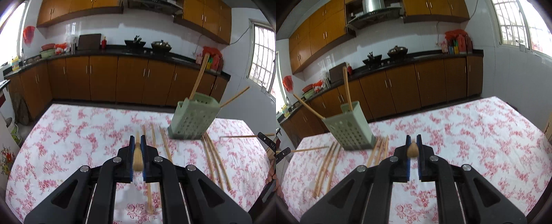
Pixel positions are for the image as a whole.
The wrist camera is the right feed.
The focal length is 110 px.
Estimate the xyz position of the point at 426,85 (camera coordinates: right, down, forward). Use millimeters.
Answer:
(182, -368, 1440)

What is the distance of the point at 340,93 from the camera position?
1.248m

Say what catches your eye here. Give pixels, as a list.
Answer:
- chopstick (413,150)

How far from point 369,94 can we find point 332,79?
1039 mm

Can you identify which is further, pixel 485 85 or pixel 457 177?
pixel 485 85

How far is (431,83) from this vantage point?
1430 mm

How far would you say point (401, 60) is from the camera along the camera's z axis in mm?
1368

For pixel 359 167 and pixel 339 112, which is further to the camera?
pixel 339 112

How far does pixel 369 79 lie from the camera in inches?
49.42

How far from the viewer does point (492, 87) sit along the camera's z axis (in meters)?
1.324

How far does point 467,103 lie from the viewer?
43.9 cm

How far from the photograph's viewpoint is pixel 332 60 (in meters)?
1.427

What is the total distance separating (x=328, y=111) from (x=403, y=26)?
6.370 feet

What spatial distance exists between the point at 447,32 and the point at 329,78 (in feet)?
8.022

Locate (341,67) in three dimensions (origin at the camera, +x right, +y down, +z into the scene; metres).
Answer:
(-1.326, -0.825, 1.500)

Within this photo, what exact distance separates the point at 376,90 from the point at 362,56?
0.839 m

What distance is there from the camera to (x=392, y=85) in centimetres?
135.5

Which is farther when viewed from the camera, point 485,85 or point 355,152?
point 485,85
